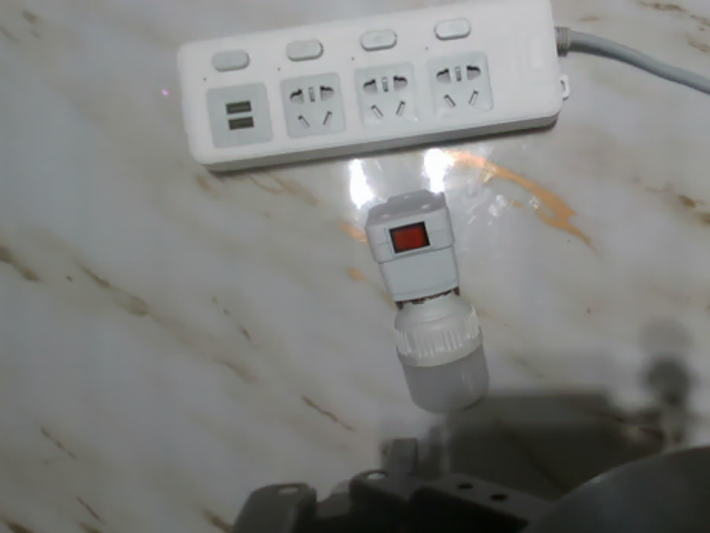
0.5in of clearance, enough for the socket at pixel (312, 92)? Reply YES or NO.

NO

